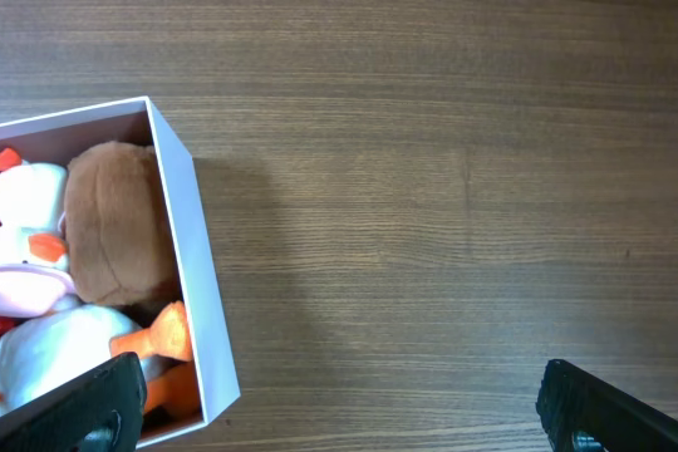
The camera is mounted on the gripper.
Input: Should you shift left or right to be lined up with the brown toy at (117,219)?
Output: Left
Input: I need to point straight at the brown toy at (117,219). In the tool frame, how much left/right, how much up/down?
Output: Left: 13.4 centimeters / down: 2.2 centimeters
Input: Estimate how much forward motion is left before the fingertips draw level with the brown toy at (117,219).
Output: Roughly 14.0 centimeters
